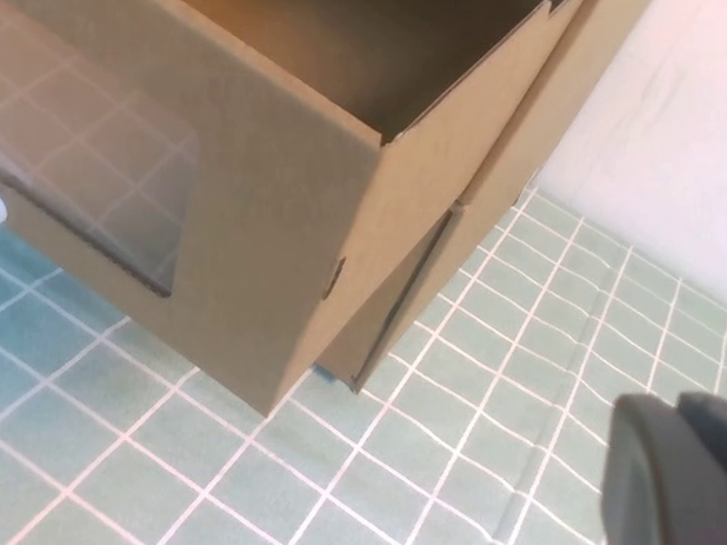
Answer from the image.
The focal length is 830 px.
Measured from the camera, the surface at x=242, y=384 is 28.4 cm away.
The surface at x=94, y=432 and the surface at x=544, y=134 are 30.6 cm apart.
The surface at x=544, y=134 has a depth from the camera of 50.6 cm.
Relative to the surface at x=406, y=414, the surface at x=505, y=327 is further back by 9.9 cm.
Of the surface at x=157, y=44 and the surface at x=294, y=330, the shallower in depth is the surface at x=157, y=44.
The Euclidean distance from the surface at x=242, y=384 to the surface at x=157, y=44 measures 12.1 cm.
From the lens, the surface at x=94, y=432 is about 39.6 cm away.
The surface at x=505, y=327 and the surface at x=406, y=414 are 13.2 cm apart.
